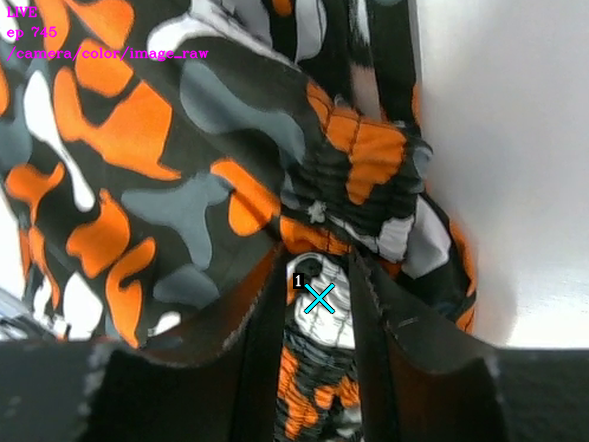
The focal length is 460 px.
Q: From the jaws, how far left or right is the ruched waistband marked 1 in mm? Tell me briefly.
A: From here, 4mm right.
